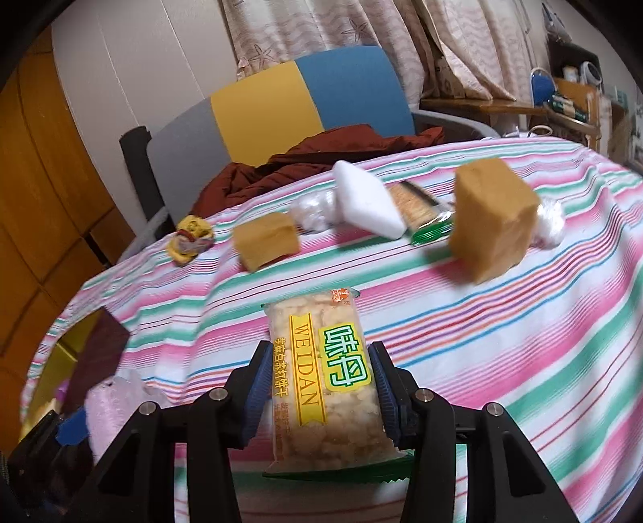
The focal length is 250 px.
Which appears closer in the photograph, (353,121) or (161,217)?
(353,121)

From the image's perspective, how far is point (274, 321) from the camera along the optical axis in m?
0.13

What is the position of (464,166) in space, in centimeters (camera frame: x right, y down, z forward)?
(9.4, -7.5, 12.8)

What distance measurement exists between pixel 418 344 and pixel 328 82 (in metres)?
0.99

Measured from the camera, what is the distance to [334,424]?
0.279 ft

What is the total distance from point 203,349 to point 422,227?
0.689ft

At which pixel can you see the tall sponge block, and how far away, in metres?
(492, 223), 0.112 metres

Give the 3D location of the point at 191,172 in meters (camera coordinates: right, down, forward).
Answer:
(-0.529, -0.454, 0.853)

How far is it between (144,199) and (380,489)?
1355 mm

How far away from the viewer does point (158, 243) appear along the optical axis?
1.531ft

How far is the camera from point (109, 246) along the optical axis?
3.168ft

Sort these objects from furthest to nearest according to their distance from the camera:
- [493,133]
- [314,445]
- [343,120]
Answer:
1. [343,120]
2. [493,133]
3. [314,445]

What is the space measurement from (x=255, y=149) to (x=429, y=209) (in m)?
0.84

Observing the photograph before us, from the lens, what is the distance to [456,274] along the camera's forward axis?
163mm

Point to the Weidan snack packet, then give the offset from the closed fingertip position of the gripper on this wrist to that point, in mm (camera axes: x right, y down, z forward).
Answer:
[326,378], offset (2, 4, -31)

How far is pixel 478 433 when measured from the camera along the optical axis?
0.06 metres

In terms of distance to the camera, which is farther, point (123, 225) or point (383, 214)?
point (123, 225)

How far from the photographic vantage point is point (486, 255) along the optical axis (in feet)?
0.42

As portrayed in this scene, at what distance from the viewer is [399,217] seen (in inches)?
8.24
